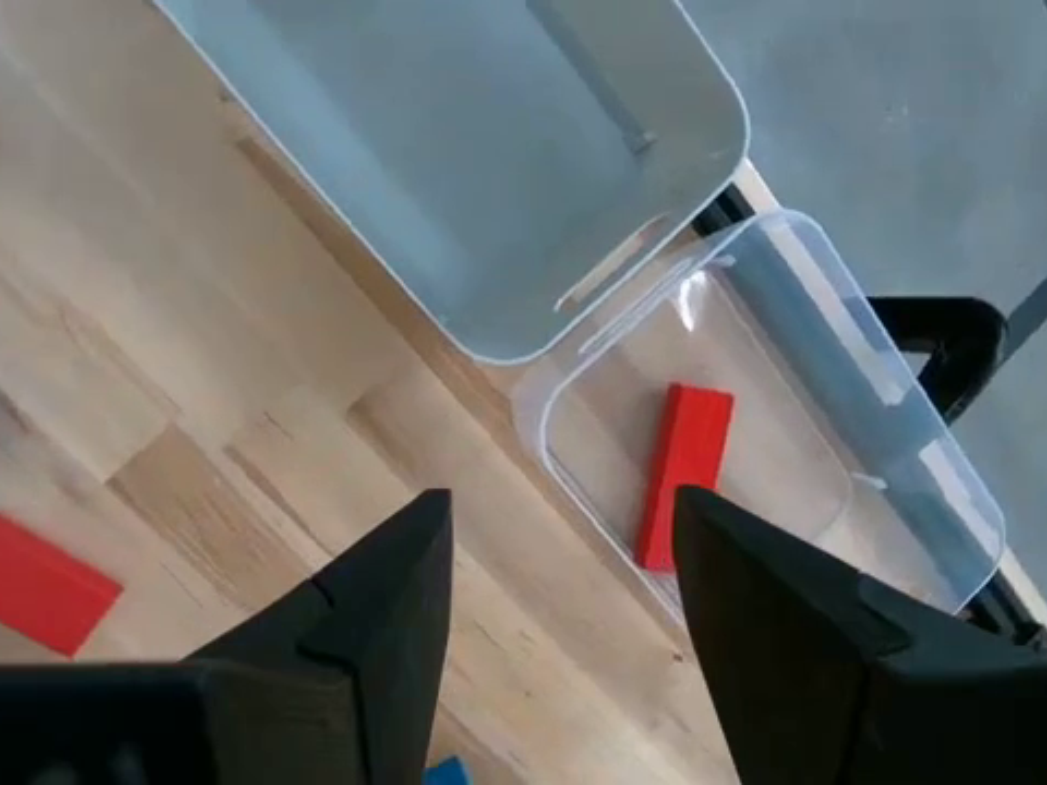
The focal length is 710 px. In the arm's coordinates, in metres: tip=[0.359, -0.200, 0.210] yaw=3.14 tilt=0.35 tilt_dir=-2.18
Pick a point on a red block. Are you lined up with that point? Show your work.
Red block: at (3, 574)
Spot straight below the gripper: (431, 402)
Offset right in the picture ≈ -0.173 m
Offset up in the picture ≈ -0.065 m
Picture right, in the arm's axes = (cos(yaw), sin(yaw)) = (cos(3.14), sin(3.14)) = (-1.000, 0.002)
Picture up, in the arm's axes = (-sin(yaw), cos(yaw)) = (-0.002, -1.000)
Move = offset right × picture right + offset up × picture up = -0.173 × (-1.000, 0.002) + (-0.065) × (-0.002, -1.000) = (0.173, 0.065) m
New position = tip + move = (0.359, -0.200) + (0.173, 0.065) = (0.532, -0.135) m
Distance to move = √(0.173² + 0.065²) = 0.185 m
Lined up (within 0.02 m)? 0.185 ≥ 0.02, so no
